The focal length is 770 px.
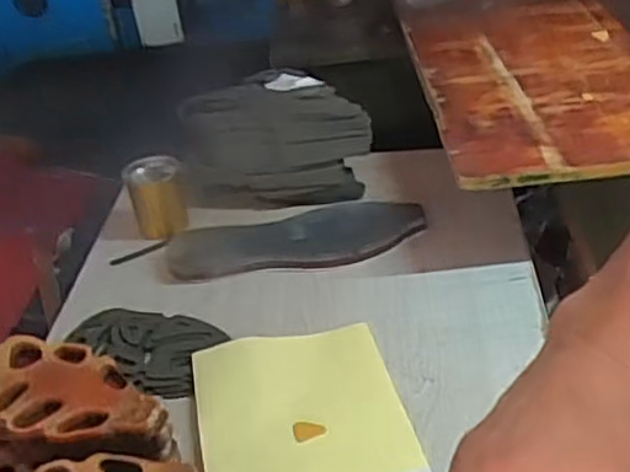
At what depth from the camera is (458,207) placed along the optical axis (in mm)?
1071

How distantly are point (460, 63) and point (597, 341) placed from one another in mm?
829

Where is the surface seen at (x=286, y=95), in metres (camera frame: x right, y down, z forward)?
(-0.039, -0.192, 1.054)

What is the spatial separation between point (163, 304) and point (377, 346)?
279 mm

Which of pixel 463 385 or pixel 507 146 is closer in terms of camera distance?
pixel 463 385

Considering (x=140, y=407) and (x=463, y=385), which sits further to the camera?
(x=463, y=385)

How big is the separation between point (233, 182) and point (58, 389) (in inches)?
17.89

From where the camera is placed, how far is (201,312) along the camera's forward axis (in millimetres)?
929

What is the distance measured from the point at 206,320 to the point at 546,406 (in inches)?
24.11

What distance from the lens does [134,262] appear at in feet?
3.48

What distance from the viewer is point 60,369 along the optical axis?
2.398 ft

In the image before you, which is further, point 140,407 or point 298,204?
point 298,204

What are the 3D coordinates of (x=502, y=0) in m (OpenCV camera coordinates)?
(0.313, -0.393, 1.280)

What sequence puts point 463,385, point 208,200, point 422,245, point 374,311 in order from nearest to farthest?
1. point 463,385
2. point 374,311
3. point 422,245
4. point 208,200

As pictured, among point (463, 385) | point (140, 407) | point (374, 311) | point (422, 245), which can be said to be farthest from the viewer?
point (422, 245)

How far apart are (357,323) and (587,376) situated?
1.777ft

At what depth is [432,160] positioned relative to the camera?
1.19m

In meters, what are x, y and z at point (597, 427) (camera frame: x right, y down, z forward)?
(0.128, 0.086, 0.346)

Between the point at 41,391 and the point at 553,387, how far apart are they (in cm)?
51.2

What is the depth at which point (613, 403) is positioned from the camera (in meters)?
0.35

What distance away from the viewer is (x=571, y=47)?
114.0 cm

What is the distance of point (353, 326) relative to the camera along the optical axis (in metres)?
0.89

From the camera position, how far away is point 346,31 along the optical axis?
141.3cm
